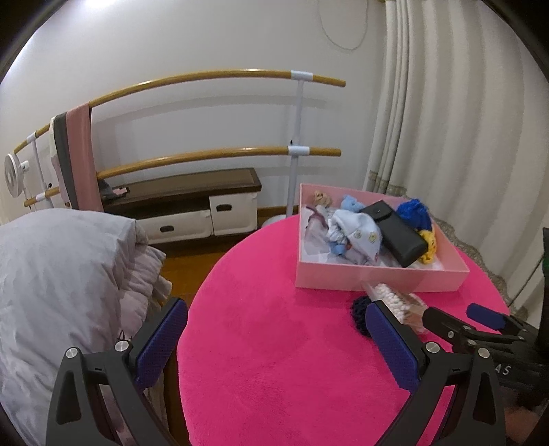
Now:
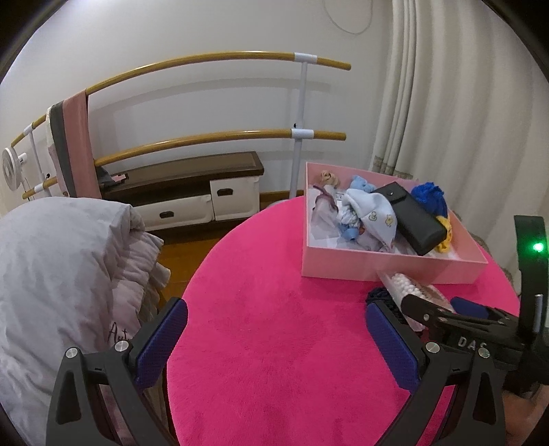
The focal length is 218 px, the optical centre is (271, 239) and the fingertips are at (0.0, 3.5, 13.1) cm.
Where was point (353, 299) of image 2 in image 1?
[341, 306]
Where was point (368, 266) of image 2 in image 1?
[354, 277]
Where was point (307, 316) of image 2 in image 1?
[300, 321]
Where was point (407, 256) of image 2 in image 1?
[390, 268]
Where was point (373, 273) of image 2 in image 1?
[359, 284]
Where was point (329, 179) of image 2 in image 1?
[321, 199]
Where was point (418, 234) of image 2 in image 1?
[401, 248]
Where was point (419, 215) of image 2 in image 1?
[402, 231]
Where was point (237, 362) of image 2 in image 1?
[238, 360]
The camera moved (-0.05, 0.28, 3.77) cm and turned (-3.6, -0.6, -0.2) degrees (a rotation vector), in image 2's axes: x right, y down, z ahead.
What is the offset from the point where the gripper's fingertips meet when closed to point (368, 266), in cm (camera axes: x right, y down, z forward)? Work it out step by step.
In image 1: (354, 277)
Lens distortion: too large to triangulate
Depth by eye ≈ 21.2 cm
Right of the camera ≈ 10.1 cm
Down from the camera ≈ 2.7 cm
From the fingertips = (right, down, depth) − fingertips = (10.1, 2.7, 21.2) − (0.0, 3.5, 13.1) = (10.1, -0.8, 8.1) cm
Between the fingers? no
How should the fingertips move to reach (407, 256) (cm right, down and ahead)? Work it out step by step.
In image 1: (390, 268)
Lens distortion: too large to triangulate
Depth by eye ≈ 19.4 cm
Right of the camera ≈ 14.1 cm
Down from the camera ≈ 1.7 cm
From the fingertips = (right, down, depth) − fingertips = (14.1, 1.7, 19.4) − (0.0, 3.5, 13.1) = (14.1, -1.8, 6.3) cm
Between the fingers? no
